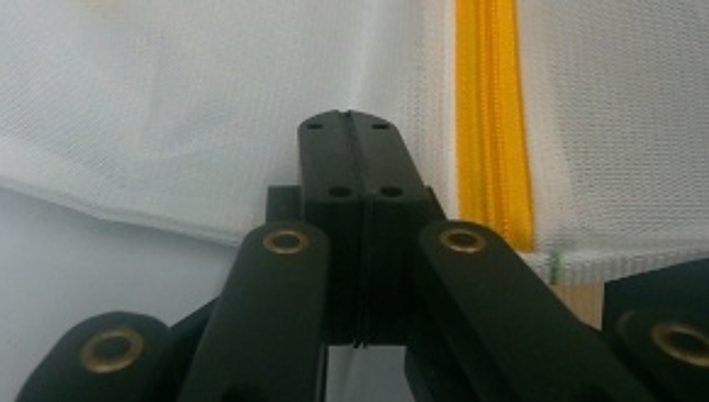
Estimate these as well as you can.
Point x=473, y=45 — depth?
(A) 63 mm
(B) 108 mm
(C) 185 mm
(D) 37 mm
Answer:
B
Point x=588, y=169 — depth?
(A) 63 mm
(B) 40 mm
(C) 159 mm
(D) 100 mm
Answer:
D
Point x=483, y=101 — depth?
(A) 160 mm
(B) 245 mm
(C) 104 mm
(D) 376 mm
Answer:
C
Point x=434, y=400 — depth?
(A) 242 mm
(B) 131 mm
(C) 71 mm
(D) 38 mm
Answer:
C
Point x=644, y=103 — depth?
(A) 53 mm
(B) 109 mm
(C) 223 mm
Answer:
B
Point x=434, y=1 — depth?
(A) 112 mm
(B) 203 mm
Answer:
A
